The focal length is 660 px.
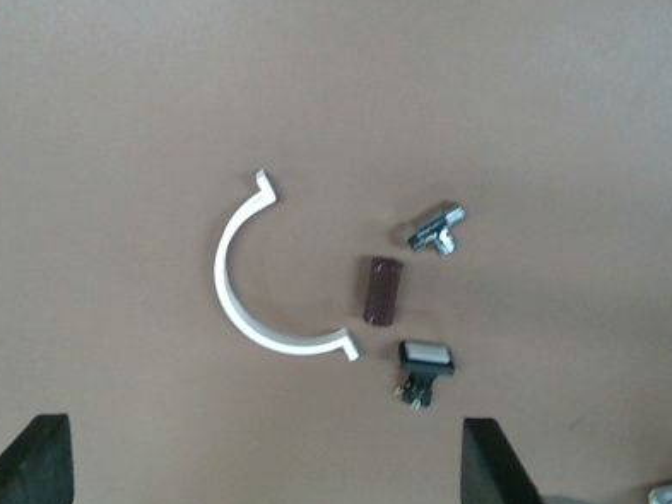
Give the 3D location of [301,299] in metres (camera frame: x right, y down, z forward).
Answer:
(-0.034, 0.046, 0.647)

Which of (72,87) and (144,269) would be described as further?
(144,269)

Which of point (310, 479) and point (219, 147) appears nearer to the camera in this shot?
point (219, 147)

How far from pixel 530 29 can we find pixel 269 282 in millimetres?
334

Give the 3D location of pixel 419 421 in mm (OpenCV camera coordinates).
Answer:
(84, 171, 690)

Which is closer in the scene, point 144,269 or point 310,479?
point 144,269

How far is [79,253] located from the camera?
24.52 inches

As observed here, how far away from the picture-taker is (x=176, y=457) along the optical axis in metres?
0.690

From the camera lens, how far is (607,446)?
0.709 metres

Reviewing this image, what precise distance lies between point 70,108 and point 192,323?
233 mm

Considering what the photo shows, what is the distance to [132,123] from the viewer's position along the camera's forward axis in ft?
1.936

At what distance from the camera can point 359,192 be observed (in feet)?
2.032

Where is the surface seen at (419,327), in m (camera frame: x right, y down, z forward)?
(0.081, 0.073, 0.661)

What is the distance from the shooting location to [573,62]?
59.5cm

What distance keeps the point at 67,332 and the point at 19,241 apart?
0.328 feet

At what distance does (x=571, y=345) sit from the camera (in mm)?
675

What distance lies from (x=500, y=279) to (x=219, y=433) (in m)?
0.321

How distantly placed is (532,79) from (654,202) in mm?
169

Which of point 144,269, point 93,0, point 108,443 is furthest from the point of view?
point 108,443

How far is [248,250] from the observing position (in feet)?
2.067

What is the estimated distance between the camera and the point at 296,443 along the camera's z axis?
0.692 m

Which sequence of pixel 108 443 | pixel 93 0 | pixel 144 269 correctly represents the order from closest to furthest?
1. pixel 93 0
2. pixel 144 269
3. pixel 108 443

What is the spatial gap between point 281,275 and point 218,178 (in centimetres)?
11.1
